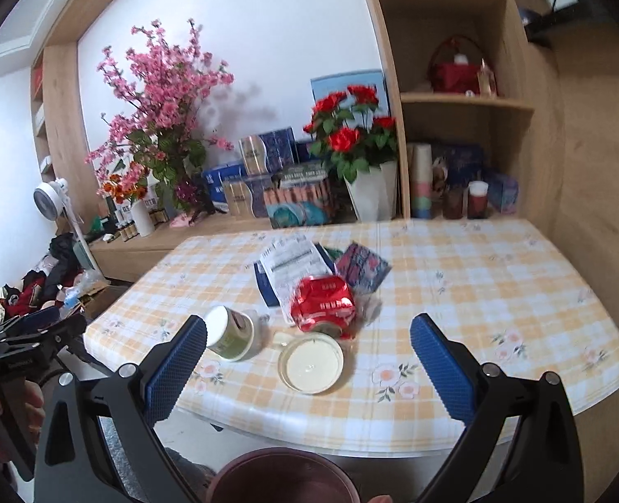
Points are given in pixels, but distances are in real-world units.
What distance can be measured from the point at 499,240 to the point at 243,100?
111.4 centimetres

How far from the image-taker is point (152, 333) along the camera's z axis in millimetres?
444

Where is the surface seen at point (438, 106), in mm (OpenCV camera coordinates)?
(488, -545, 753)

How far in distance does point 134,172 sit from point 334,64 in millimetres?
880

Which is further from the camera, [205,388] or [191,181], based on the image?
[191,181]

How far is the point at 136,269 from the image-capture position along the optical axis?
1176 mm

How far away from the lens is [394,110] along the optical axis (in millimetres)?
568

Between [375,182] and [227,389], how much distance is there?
612 millimetres

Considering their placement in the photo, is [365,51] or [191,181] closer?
[365,51]

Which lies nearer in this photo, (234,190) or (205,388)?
(205,388)

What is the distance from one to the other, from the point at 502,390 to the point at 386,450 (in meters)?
0.25

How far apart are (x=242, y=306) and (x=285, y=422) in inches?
10.40

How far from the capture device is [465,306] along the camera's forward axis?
366 millimetres

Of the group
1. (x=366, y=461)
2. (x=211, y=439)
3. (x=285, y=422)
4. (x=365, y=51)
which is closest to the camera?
(x=285, y=422)

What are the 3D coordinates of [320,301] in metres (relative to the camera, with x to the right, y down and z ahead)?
(0.018, 0.078, 0.394)

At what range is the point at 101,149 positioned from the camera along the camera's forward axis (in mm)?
790

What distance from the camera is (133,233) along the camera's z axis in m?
1.23

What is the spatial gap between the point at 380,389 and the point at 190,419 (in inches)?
31.75

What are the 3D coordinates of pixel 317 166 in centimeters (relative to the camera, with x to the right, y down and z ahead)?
(2.7, -29.8, 86.2)

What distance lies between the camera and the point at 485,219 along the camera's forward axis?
0.65 metres

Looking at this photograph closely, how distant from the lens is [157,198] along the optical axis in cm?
123.5

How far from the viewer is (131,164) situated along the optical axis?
1.04 metres

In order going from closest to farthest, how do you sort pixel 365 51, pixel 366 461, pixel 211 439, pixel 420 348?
1. pixel 420 348
2. pixel 366 461
3. pixel 211 439
4. pixel 365 51
